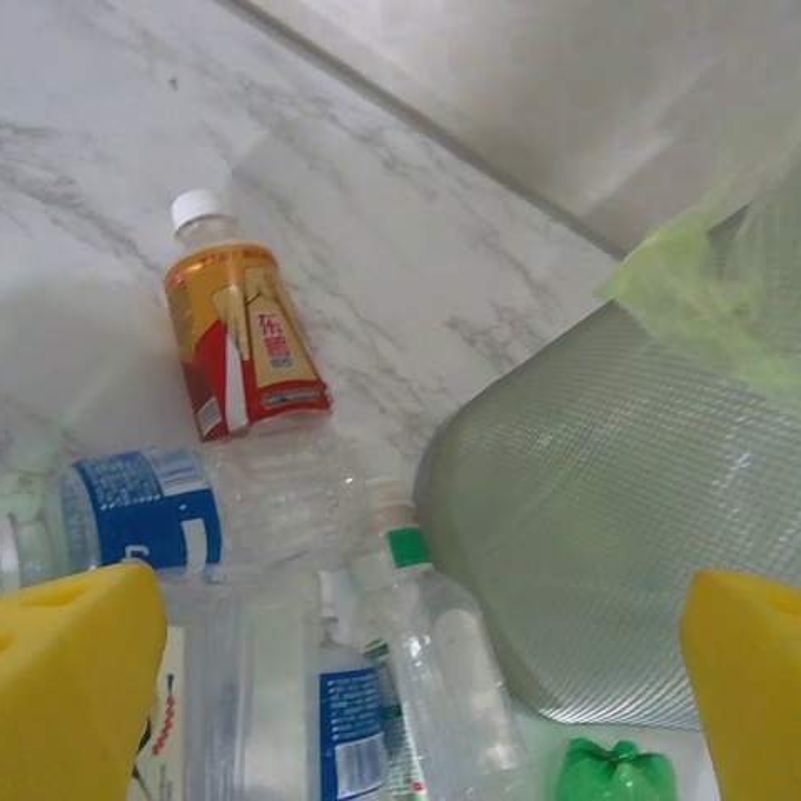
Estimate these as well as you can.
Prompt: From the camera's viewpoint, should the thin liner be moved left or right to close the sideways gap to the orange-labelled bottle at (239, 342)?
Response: left

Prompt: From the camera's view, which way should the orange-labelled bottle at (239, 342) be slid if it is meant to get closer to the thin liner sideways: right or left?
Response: right

